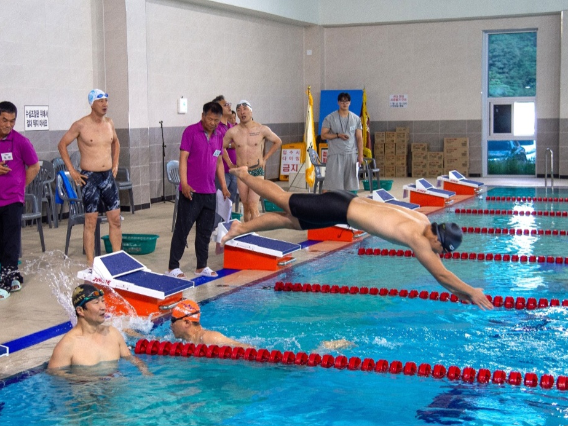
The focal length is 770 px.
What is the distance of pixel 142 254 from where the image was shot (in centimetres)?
842

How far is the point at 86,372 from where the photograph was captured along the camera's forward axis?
459 cm

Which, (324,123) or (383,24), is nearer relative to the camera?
(324,123)

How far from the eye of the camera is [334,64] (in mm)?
19058

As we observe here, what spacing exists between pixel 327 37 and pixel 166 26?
634 centimetres

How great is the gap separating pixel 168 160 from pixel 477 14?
8129mm

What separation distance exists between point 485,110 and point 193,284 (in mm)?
13210

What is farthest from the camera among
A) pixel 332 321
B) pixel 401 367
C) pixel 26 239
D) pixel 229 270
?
pixel 26 239

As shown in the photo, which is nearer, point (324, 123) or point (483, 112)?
point (324, 123)

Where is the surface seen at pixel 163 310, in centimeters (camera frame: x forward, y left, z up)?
(596, 93, -75)

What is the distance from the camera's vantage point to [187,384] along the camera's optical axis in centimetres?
466

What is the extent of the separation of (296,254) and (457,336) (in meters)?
3.11

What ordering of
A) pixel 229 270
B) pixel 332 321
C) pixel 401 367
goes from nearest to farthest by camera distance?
1. pixel 401 367
2. pixel 332 321
3. pixel 229 270

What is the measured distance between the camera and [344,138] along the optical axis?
10.1 meters

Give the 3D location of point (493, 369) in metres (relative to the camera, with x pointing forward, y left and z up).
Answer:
(4.87, -1.33, -0.99)

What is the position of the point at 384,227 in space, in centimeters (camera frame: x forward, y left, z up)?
(484, -63, -9)

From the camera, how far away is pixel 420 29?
18.1 metres

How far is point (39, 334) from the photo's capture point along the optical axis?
5369mm

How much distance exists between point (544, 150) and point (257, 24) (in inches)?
276

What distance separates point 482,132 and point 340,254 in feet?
33.7

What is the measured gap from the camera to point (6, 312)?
235 inches

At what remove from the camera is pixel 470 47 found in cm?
1770
